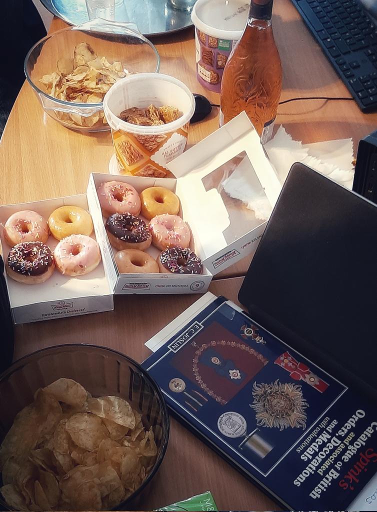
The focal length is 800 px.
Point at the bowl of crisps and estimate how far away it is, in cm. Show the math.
Location: (86, 69)
Edges: (38, 97), (143, 36)
Size in pixels = sqrt((143 - 38)^2 + (97 - 36)^2) = 121 px
Real size: about 26.0 cm
Depth = focal length * real size / size in pixels = 800 * 26.0 / 121 = 171.9 cm
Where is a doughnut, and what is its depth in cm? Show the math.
Location: (30, 262)
Edges: (7, 263), (53, 262)
Size in pixels = sqrt((53 - 7)^2 + (263 - 262)^2) = 46 px
Real size: about 7.8 cm
Depth = focal length * real size / size in pixels = 800 * 7.8 / 46 = 135.7 cm
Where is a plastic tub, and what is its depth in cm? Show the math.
Location: (152, 138)
Edges: (144, 175), (151, 72)
Size in pixels = sqrt((151 - 144)^2 + (175 - 72)^2) = 103 px
Real size: about 19.7 cm
Depth = focal length * real size / size in pixels = 800 * 19.7 / 103 = 153.0 cm
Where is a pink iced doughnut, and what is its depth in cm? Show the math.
Location: (77, 255)
Edges: (55, 259), (99, 250)
Size in pixels = sqrt((99 - 55)^2 + (259 - 250)^2) = 45 px
Real size: about 7.8 cm
Depth = focal length * real size / size in pixels = 800 * 7.8 / 45 = 138.7 cm
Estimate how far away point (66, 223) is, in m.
1.435
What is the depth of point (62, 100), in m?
1.634
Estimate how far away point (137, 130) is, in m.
1.484
